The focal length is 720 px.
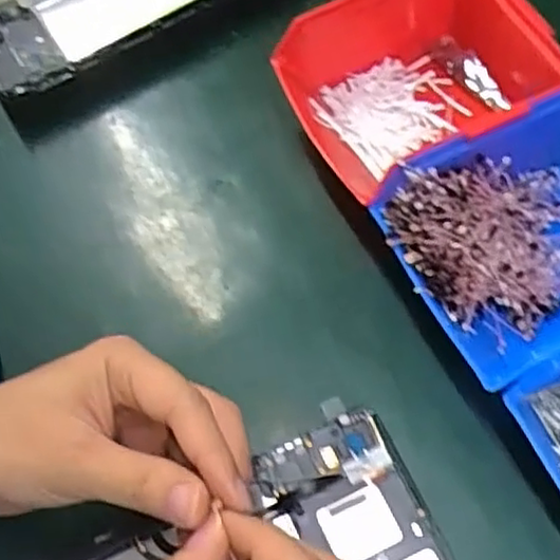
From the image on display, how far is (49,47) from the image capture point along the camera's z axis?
0.49 m

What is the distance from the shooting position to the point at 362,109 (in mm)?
466

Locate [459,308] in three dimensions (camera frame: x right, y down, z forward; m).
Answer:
(0.093, 0.015, 0.372)

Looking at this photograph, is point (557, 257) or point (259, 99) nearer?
point (557, 257)

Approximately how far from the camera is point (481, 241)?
1.236 ft

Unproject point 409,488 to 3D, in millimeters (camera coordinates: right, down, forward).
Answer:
(63, 101, 344)

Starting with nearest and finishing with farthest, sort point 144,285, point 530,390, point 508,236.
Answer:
1. point 530,390
2. point 508,236
3. point 144,285

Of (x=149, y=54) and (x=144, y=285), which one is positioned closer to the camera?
(x=144, y=285)

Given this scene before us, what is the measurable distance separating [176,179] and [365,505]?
236 millimetres

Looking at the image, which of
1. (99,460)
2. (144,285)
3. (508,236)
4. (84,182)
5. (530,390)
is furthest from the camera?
(84,182)

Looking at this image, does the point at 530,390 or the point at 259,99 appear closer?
the point at 530,390

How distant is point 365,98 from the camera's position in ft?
1.54

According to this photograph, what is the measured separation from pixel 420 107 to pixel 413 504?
248mm

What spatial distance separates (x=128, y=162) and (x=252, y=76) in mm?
97

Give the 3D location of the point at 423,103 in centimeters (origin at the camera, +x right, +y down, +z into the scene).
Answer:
(9.1, -11.2, 46.3)

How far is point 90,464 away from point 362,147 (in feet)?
0.85

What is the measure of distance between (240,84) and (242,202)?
0.08 m

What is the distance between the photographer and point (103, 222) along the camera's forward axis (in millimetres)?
458

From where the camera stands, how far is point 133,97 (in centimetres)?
50.1

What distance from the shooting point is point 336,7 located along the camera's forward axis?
0.43 m

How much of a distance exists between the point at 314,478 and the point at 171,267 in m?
0.16

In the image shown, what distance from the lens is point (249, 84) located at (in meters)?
0.48

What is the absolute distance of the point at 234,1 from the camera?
500 millimetres
